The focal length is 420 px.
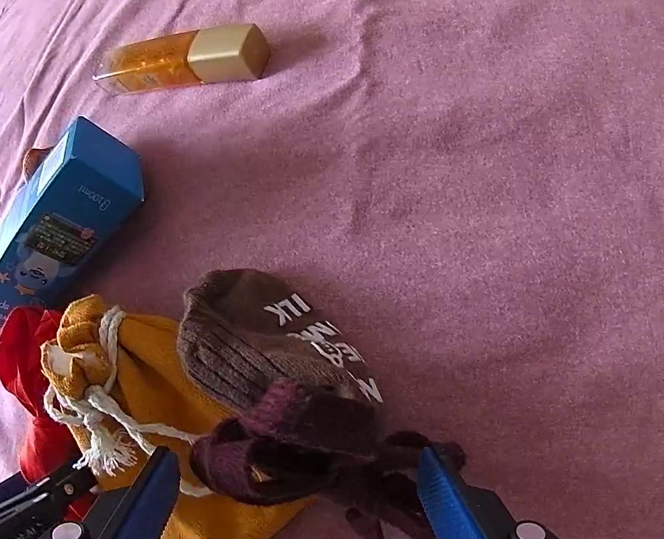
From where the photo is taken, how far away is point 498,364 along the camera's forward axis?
149mm

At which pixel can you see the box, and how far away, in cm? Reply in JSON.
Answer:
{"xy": [56, 236], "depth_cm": 17.3}

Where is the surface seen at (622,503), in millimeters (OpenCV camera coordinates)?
(125, 88, 120)

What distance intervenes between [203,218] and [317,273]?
0.223 ft

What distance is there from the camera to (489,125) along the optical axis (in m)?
0.173

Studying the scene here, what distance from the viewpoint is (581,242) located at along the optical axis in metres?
0.151

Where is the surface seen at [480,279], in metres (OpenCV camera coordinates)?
(0.059, 0.002, 0.158)

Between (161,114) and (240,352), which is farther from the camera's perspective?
(161,114)

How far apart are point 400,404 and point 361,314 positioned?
0.040 metres

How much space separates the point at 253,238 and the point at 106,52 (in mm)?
234

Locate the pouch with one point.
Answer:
(192,431)

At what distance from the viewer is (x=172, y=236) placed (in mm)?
203

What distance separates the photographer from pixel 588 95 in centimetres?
16.4

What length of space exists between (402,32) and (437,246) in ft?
0.404

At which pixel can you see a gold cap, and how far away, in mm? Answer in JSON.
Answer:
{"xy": [230, 54], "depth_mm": 198}

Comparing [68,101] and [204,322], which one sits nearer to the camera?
[204,322]

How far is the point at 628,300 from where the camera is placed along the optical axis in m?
0.142

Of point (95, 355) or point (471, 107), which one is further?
point (471, 107)

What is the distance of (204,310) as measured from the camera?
14.8 cm

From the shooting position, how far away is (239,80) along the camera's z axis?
216 millimetres
